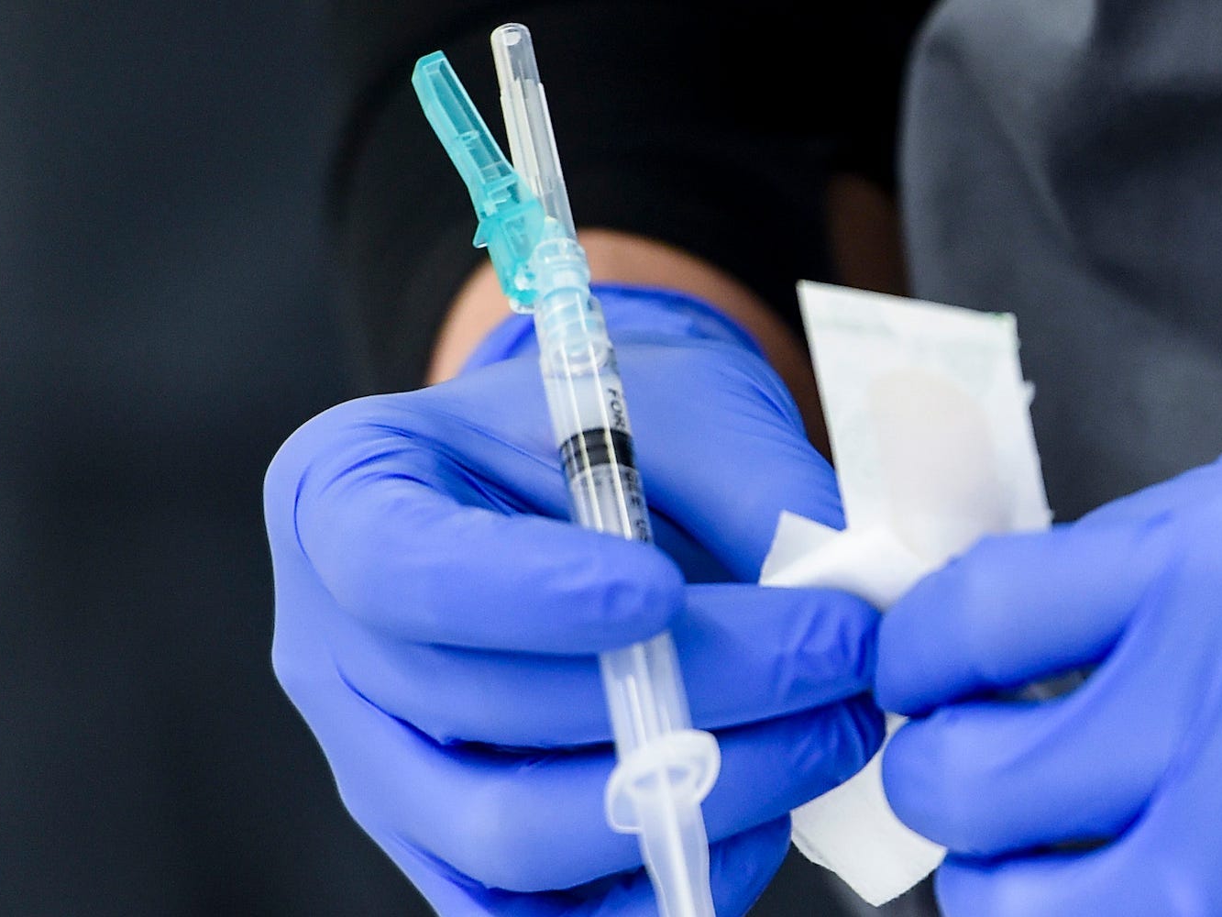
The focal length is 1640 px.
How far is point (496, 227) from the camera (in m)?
0.246
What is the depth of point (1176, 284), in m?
0.331
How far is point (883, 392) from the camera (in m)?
0.240
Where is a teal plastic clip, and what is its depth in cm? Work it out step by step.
Position in the image: (483, 180)
Endpoints: (428, 55), (533, 308)
Apparent size = √((533 - 428)² + (308 - 55)²) = 274 px
Real size ≈ 4.1 cm
Distance from the camera = focal length × real size / apparent size = 1640 × 4.1 / 274 = 24.5 cm
